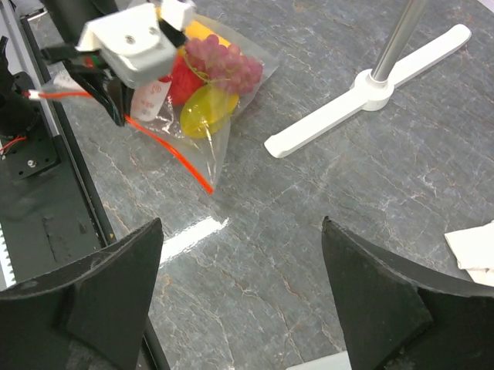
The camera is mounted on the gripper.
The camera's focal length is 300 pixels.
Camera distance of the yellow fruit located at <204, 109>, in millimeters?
421

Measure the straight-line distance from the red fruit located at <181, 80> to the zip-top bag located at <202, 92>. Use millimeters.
33

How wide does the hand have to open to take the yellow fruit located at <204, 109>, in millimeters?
59

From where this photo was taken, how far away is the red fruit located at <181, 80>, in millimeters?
415

